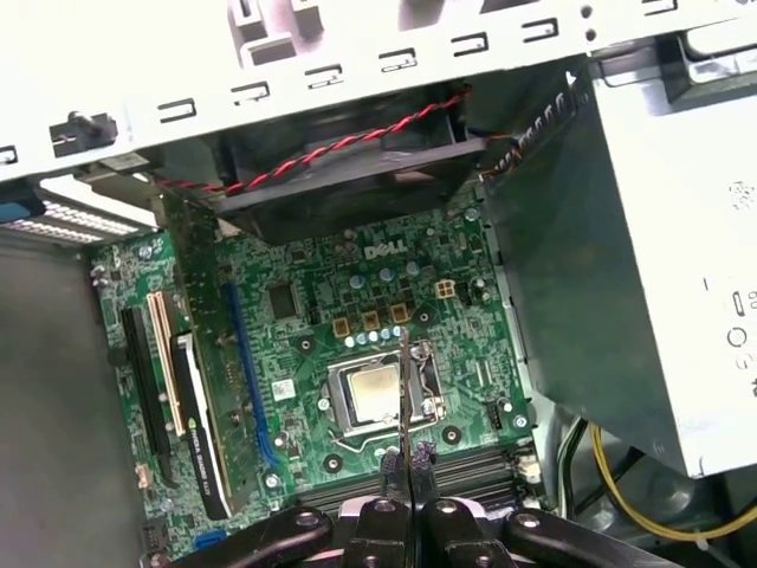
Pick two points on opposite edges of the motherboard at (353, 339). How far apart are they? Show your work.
Real size ≈ 24.3 cm
Endpoints: (120, 386), (503, 310)
Size in the image = sqrt((503 - 120)^2 + (386 - 310)^2) = 390 px
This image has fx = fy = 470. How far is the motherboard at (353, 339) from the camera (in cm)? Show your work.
Depth = focal length * real size / size in the image = 470 * 24.3 / 390 = 29.3 cm
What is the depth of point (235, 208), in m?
0.150
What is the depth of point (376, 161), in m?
0.149
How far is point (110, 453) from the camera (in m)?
0.269
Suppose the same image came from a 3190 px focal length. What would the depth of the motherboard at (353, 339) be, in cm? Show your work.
Depth = focal length * real size / size in the image = 3190 * 24.3 / 390 = 198.8 cm
